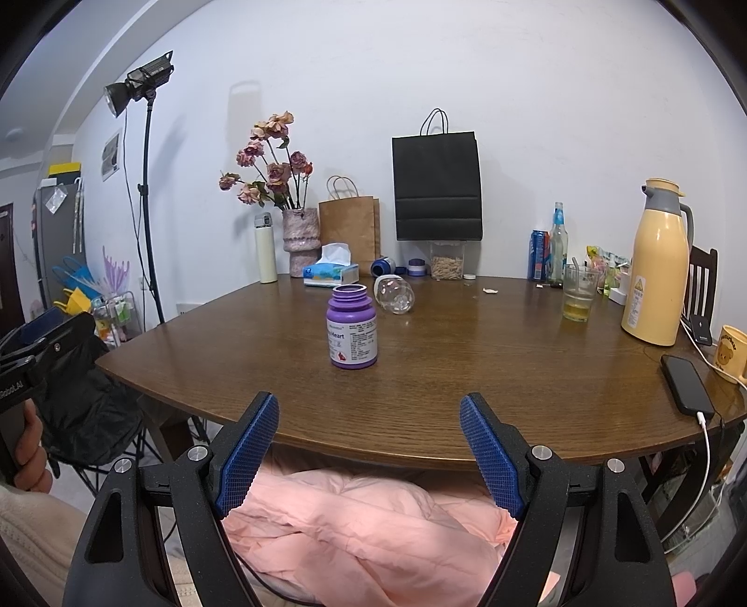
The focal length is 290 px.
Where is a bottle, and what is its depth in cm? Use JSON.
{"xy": [351, 328], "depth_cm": 35.2}
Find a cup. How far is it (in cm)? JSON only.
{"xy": [396, 293], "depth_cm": 56.6}
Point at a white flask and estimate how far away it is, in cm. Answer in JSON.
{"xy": [266, 249], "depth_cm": 91.3}
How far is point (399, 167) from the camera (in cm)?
76.8
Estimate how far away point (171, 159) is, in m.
1.129
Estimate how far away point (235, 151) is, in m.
1.018
